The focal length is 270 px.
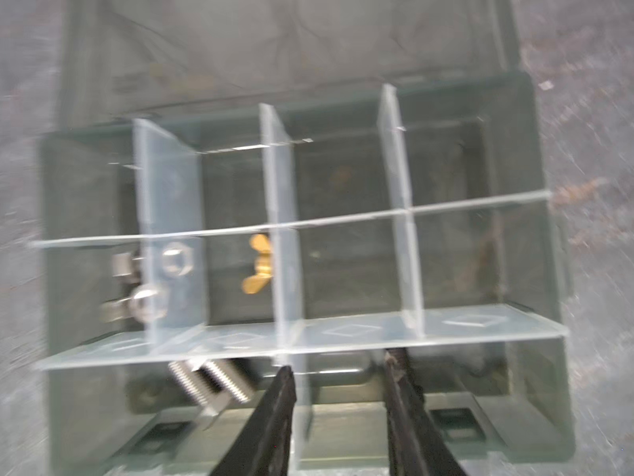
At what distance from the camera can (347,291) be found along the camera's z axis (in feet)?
0.636

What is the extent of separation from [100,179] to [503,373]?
1.095 feet

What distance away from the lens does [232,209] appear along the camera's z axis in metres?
0.208

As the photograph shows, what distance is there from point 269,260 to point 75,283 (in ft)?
0.432

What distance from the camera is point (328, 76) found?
20.2cm

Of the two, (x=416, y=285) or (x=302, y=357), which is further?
(x=302, y=357)

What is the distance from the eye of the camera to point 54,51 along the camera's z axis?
234 millimetres

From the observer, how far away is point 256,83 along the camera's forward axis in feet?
0.687

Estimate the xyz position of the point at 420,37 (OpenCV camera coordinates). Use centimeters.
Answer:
(7.7, -14.0, 19.3)

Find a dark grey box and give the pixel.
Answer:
(82,185)

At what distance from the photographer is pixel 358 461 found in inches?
6.24

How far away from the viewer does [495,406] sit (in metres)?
0.175

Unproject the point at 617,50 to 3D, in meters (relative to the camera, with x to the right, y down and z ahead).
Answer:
(0.214, -0.124, 0.174)

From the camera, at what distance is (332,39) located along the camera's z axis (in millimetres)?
202

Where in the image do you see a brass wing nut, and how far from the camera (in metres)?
[258,263], 0.191 metres

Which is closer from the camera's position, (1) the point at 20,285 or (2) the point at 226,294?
(2) the point at 226,294

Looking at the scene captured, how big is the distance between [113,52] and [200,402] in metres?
0.265

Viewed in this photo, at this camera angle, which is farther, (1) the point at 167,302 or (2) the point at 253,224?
(2) the point at 253,224

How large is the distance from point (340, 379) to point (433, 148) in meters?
0.168
